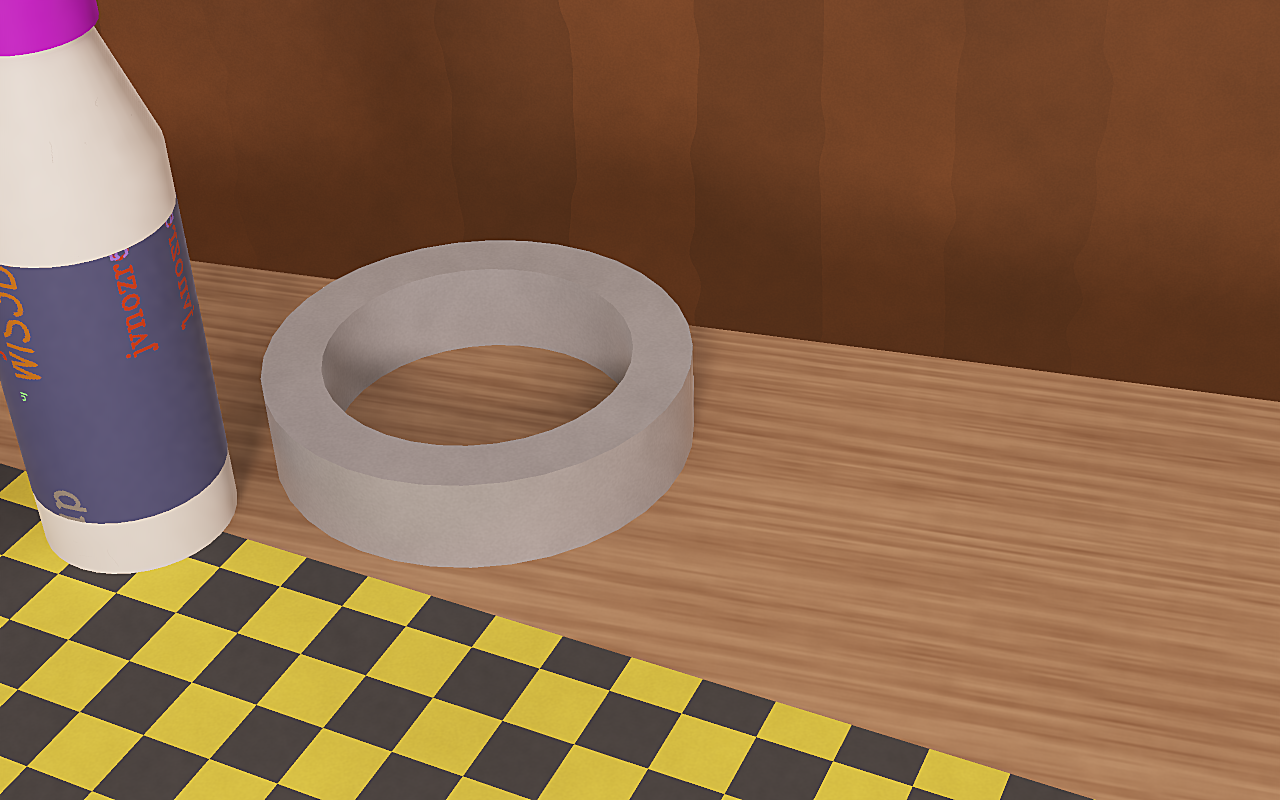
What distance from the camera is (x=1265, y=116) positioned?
2.173 feet

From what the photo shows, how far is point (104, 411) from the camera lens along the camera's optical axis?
1.284 ft

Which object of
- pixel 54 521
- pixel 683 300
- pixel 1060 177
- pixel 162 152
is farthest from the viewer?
pixel 683 300

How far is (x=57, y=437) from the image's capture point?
0.396 meters

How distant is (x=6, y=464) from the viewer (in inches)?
17.84

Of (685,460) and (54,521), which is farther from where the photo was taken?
(685,460)

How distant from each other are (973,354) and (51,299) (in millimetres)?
462

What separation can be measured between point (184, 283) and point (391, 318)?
8.5cm

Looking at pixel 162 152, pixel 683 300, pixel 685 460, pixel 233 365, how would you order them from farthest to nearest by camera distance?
pixel 683 300
pixel 233 365
pixel 685 460
pixel 162 152

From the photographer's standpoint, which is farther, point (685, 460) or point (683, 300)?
point (683, 300)

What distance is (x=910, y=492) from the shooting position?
434 mm

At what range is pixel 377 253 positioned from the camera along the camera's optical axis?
810mm

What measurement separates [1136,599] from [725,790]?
0.350 feet

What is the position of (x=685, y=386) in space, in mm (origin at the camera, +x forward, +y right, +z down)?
(434, 11, -3)

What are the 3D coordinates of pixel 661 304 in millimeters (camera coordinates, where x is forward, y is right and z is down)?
(459, 5, -24)

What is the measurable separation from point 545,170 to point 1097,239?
0.226m

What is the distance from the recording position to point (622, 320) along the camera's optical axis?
1.497ft

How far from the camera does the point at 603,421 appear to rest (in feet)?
1.377

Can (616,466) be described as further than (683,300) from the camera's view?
No

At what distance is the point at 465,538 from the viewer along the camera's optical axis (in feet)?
1.349

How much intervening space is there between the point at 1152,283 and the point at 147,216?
454mm

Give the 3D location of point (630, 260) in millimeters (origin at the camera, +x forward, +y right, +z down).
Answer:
(775, -4, -59)

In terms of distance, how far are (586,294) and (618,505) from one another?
70mm
